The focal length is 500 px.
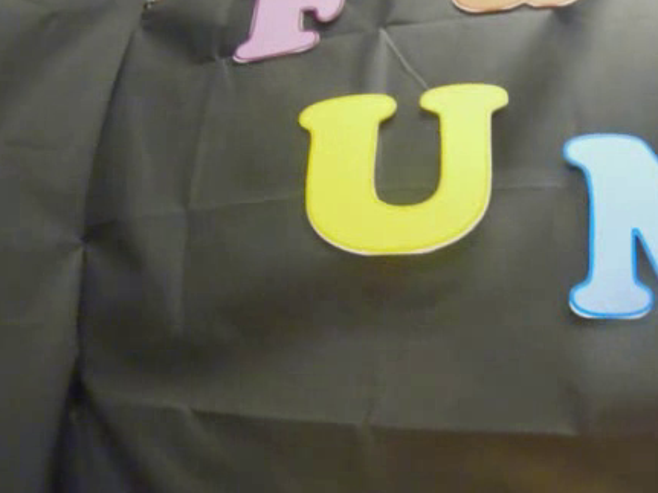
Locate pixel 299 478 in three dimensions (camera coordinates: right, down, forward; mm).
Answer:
(-58, 414, 697)

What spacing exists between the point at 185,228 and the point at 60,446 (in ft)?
1.904

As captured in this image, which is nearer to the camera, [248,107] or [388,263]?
[388,263]

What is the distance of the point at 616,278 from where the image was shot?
0.606 meters

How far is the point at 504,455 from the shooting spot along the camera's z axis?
0.595 m

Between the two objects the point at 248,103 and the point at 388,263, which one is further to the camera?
the point at 248,103

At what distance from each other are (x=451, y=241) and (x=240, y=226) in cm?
37.6

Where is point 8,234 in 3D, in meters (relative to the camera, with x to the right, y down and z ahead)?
(-0.688, -0.085, 0.894)

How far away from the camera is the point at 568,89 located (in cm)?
74.2

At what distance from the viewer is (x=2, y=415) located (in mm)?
761

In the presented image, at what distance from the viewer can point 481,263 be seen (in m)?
0.693

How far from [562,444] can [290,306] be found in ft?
1.593

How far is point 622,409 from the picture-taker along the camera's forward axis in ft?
1.821

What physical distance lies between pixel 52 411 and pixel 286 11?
44.45 inches

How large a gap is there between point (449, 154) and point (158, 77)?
0.790 meters

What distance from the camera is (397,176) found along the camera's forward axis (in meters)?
0.807

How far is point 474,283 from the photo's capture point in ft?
2.261

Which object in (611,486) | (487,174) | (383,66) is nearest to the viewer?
(611,486)

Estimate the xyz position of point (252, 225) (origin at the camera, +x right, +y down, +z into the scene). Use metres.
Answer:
(-0.136, -0.047, 0.870)

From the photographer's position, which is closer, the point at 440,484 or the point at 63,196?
the point at 440,484

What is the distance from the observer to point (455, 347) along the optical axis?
0.671m

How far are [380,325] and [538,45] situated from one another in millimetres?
659

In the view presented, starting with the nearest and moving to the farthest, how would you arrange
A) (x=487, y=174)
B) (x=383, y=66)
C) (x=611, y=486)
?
1. (x=611, y=486)
2. (x=487, y=174)
3. (x=383, y=66)
